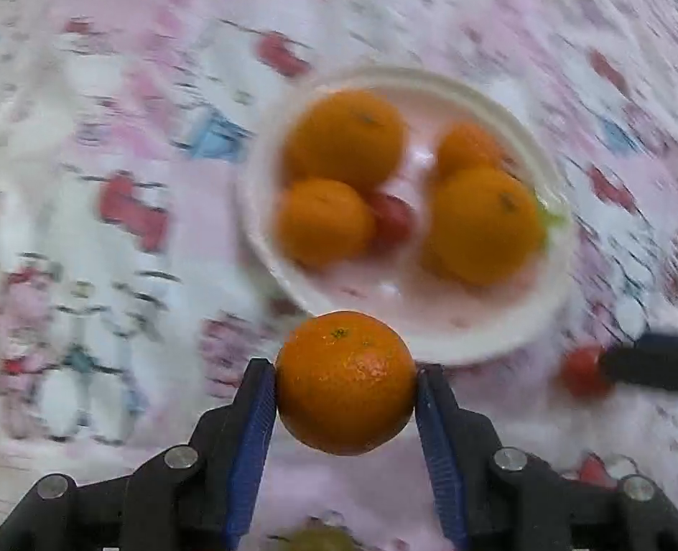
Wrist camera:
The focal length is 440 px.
From the lens, pixel (1,401) is about 16 cm away.
Of pixel (206,67) and pixel (664,141), the more remote from the camera is pixel (664,141).
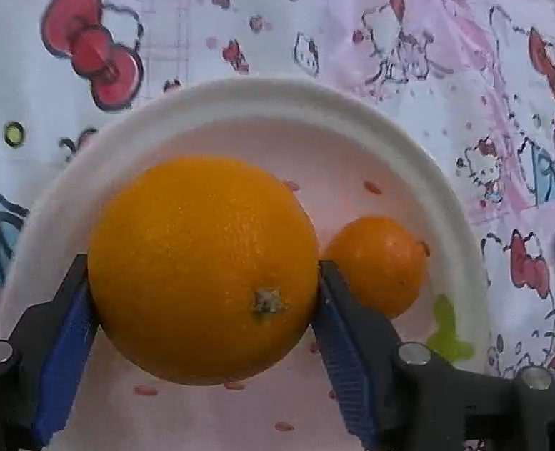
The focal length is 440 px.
From the lens, pixel (296,132) is about 18 cm away.
Of pixel (246,402) and pixel (56,87), the more remote from the camera is pixel (246,402).
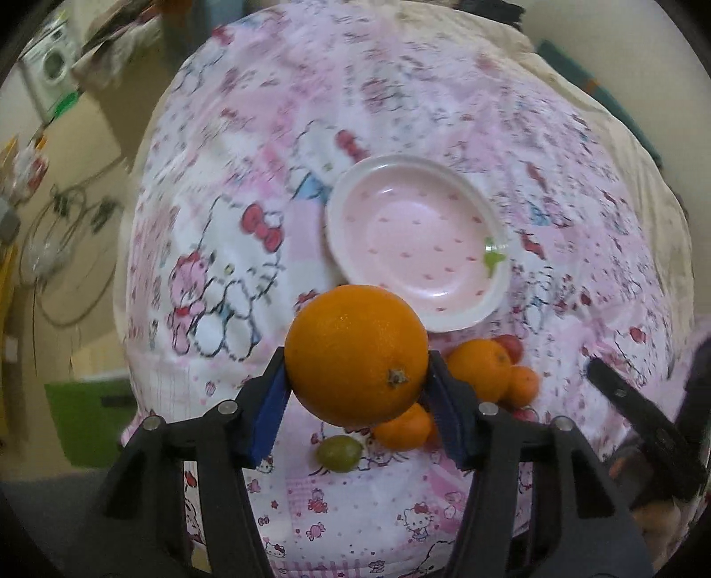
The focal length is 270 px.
From the lens, pixel (335,159) is about 28 cm away.
Of pixel (343,445) and pixel (334,401), the more remote from the camera is pixel (343,445).
